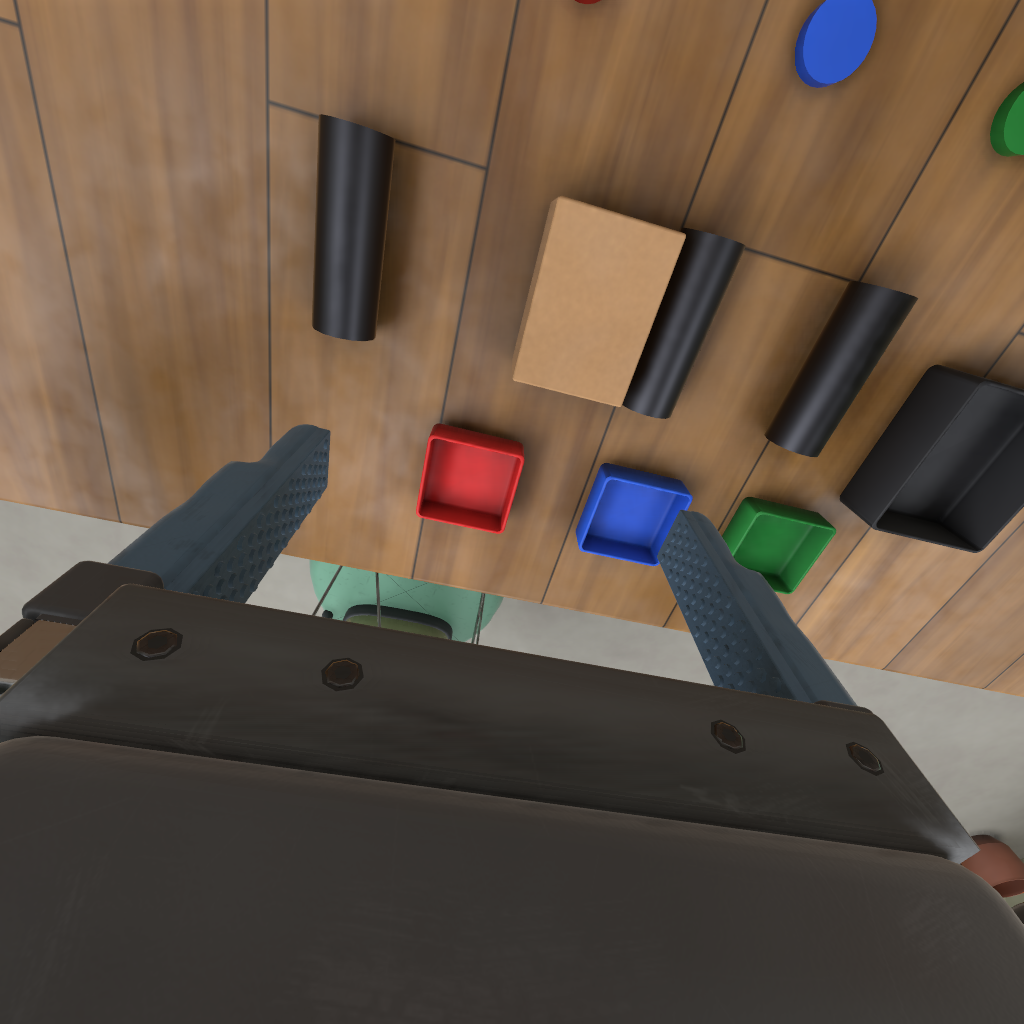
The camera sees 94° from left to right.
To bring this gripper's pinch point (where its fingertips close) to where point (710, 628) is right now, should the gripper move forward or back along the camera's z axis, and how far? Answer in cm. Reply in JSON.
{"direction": "back", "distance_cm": 2.9}

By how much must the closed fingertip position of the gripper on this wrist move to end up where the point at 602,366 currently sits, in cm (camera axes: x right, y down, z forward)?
(6.3, -9.4, 16.9)

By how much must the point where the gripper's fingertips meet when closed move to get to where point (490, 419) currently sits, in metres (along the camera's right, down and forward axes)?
(-0.016, -0.074, 0.251)

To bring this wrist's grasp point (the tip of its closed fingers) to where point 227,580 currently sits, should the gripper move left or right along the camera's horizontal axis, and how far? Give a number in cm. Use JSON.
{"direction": "left", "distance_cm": 5.3}

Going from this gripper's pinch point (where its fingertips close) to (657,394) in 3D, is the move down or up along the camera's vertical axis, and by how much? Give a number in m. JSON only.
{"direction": "up", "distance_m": 0.081}

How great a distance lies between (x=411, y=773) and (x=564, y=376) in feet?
0.999

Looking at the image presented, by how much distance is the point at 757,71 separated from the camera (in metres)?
0.290

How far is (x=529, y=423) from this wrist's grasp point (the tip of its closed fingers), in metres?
0.263

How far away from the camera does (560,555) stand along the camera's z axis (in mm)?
477

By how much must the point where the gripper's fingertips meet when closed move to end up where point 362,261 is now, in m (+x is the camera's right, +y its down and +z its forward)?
(-0.095, -0.158, 0.155)

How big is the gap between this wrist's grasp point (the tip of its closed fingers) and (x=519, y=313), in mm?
254

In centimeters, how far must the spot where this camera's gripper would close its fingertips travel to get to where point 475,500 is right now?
28.9

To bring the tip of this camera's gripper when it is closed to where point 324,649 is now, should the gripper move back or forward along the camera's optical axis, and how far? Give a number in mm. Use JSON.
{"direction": "back", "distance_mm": 94}

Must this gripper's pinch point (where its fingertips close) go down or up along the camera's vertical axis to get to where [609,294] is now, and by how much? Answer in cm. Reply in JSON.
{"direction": "up", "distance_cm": 13.2}

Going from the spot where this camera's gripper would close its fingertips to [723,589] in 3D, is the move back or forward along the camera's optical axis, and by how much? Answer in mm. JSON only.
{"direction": "back", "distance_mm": 30}

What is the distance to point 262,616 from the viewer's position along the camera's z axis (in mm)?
61

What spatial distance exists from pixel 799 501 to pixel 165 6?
57.3 centimetres

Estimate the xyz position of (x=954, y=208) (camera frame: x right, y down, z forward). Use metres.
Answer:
(0.303, -0.208, 0.326)

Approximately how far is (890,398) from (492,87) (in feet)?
1.246

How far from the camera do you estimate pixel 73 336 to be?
369 mm
